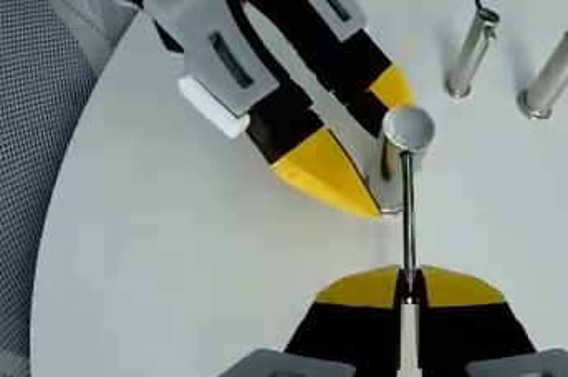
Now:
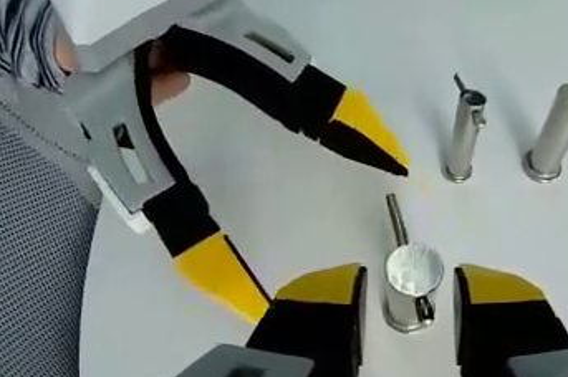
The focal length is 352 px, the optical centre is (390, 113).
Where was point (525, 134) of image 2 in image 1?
[525, 73]
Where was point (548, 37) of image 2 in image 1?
[565, 5]
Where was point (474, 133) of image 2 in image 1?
[483, 47]
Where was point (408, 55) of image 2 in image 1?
out of view
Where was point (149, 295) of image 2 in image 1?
[144, 145]
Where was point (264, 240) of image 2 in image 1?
hidden
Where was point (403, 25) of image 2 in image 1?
out of view
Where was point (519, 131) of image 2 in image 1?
[519, 68]
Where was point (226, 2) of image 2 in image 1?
moved
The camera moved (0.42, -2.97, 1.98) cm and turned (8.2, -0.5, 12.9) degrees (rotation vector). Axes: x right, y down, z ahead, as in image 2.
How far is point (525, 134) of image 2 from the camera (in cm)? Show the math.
In image 1: (525, 73)
Lens distortion: too large to triangulate
Depth ≈ 23.6 cm
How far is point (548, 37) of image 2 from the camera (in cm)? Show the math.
In image 1: (565, 5)
Lens distortion: too large to triangulate
Depth ≈ 32.9 cm
